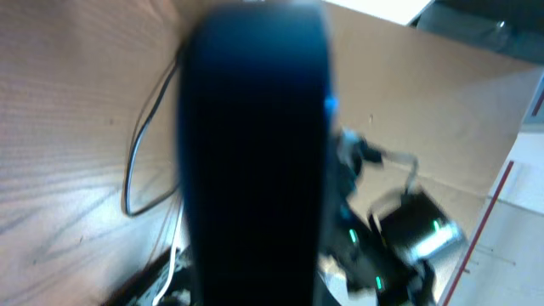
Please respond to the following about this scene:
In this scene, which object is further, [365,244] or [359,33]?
[359,33]

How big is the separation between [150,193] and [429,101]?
0.825 m

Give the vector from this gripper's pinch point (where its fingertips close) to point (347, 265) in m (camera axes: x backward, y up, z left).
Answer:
(-0.199, -0.086, -0.079)

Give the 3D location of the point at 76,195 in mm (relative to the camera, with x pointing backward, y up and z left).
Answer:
(-249, -39, 181)

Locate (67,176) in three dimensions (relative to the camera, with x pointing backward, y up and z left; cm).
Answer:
(-22.9, -1.9, 17.4)

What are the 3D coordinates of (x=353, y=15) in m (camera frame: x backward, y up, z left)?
(-0.849, 0.427, -0.244)

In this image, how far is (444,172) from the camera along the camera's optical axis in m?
0.859

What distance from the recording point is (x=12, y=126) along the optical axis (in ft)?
0.555

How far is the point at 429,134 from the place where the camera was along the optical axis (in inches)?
33.66

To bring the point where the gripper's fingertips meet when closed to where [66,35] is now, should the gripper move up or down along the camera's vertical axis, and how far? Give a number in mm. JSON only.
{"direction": "up", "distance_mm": 112}

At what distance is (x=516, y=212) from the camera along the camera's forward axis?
10.031 feet

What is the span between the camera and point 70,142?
0.717 ft

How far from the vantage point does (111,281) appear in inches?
15.11

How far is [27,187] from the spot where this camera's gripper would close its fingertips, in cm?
20.3

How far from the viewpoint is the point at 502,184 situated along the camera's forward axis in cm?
296.6

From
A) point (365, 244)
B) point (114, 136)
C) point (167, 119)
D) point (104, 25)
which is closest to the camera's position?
point (104, 25)

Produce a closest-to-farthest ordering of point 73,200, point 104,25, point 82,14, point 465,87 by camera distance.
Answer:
point 82,14
point 104,25
point 73,200
point 465,87

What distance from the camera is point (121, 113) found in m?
0.271

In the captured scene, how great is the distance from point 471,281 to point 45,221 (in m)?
4.140

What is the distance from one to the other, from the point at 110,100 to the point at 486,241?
403.4cm

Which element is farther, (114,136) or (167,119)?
(167,119)

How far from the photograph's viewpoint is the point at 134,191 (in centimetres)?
35.5

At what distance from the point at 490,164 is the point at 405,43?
1.493 feet

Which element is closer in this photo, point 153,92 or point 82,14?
point 82,14

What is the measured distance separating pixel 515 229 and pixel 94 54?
4155 millimetres

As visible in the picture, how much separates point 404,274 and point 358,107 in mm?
660

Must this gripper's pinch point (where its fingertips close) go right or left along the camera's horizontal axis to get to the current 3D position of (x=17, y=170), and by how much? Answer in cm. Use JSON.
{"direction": "left", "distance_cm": 17.2}
